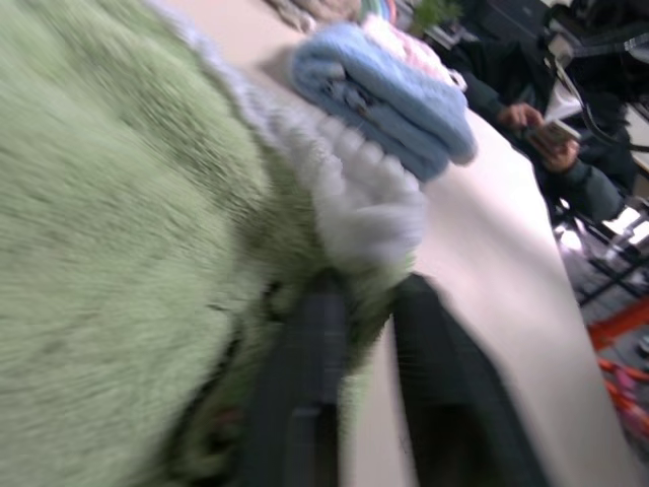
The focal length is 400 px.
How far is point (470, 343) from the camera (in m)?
0.073
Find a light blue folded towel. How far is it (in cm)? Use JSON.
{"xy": [385, 82], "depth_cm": 28.3}
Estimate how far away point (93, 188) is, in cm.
8.0
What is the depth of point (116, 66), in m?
0.104
